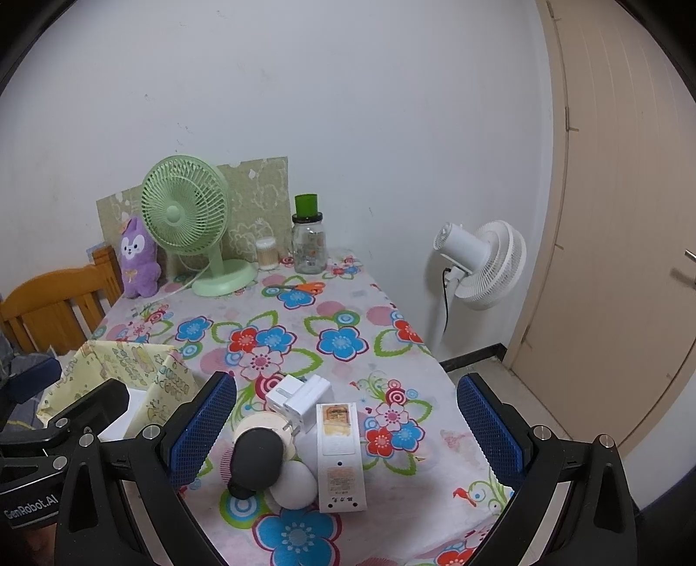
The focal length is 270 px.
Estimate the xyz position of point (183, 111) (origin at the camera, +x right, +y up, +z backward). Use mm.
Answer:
(-418, 480, -468)

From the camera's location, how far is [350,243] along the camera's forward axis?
0.79 metres

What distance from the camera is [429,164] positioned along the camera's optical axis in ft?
2.37

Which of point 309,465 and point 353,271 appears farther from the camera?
point 353,271

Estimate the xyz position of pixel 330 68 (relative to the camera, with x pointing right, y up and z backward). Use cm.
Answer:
(-4.1, 60.6, -51.1)

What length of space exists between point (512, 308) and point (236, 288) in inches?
47.99

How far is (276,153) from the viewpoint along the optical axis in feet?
1.99

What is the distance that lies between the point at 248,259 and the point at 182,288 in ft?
0.69

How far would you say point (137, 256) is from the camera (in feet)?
1.73

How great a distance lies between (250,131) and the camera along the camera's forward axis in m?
0.56

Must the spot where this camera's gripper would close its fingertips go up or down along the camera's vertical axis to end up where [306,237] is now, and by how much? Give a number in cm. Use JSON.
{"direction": "up", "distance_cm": 17.7}

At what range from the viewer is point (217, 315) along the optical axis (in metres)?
0.50

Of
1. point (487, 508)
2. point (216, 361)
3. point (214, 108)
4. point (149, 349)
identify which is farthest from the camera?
point (214, 108)

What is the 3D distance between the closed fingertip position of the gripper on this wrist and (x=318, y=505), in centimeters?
18.6

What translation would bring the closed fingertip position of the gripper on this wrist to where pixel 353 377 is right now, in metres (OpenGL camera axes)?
(0.009, -0.073, -0.232)

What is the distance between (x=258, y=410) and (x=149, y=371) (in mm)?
161

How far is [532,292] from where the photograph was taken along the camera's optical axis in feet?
3.44

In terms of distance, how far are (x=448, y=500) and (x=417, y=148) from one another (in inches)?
32.20

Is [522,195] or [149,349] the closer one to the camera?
[149,349]

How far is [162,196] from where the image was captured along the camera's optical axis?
0.40 m

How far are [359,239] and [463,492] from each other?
0.70 metres

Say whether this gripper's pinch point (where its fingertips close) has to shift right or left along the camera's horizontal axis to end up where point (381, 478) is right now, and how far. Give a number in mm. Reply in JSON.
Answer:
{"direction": "right", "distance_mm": 36}

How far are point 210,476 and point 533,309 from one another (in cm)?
134.9

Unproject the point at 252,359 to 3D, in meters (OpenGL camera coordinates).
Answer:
(-0.145, -0.095, -0.393)

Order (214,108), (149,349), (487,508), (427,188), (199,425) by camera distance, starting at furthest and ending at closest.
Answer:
(427,188)
(214,108)
(149,349)
(487,508)
(199,425)

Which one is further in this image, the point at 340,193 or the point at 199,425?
the point at 340,193

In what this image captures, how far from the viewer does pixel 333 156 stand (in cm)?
64.9
